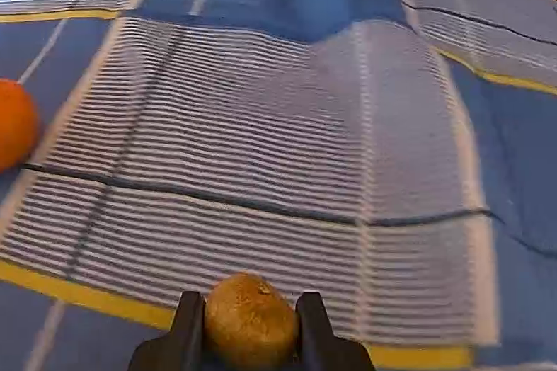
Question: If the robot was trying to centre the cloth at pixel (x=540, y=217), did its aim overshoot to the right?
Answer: no

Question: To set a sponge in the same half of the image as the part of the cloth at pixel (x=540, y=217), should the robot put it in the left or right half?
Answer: right

